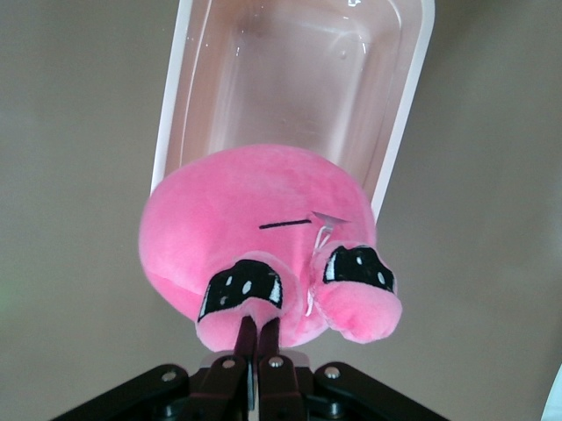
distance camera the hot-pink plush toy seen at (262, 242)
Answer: The depth is 189 mm.
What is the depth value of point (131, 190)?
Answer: I'd estimate 491 mm.
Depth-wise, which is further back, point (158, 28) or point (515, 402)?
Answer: Point (515, 402) is deeper.
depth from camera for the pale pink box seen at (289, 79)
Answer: It's roughly 454 mm from the lens.
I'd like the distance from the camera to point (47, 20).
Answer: Somewhere near 442 mm.
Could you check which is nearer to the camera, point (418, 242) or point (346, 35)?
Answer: That would be point (346, 35).
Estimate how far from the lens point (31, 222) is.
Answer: 501 mm, roughly.
